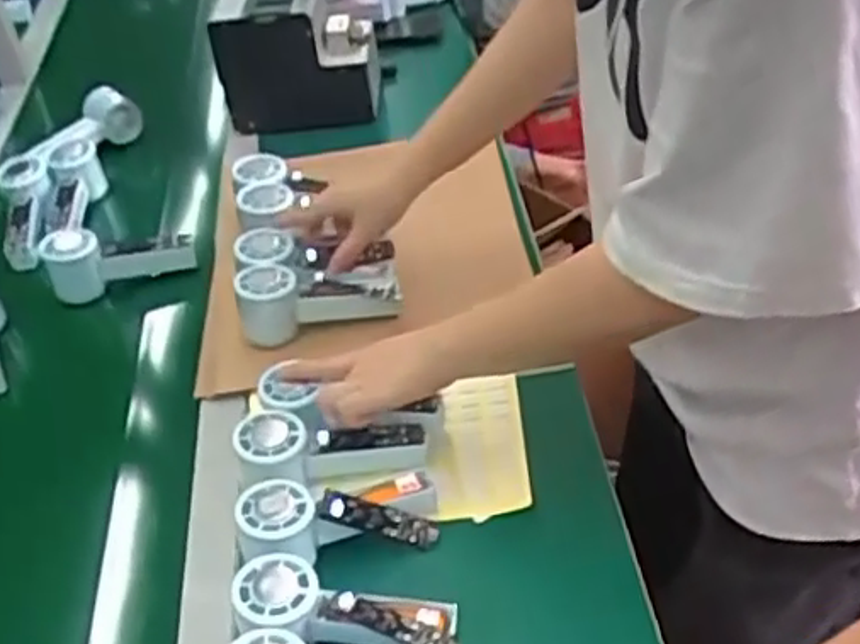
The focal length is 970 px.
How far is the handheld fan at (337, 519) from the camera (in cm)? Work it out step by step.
Edges: (234, 519), (435, 525)
Physical size ≈ 15.0 cm
Size in the image = √((435 − 234)² + (525 − 519)²) = 201 px
Depth = focal length × physical size ÷ size in the image = 970 × 15.0 ÷ 201 = 72.4 cm
